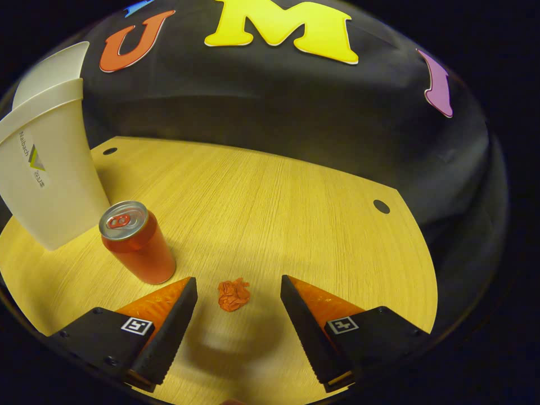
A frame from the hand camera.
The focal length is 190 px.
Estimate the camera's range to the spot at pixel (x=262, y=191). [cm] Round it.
37 cm
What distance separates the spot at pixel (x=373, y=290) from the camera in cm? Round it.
23 cm
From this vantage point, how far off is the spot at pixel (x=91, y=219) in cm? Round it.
19 cm
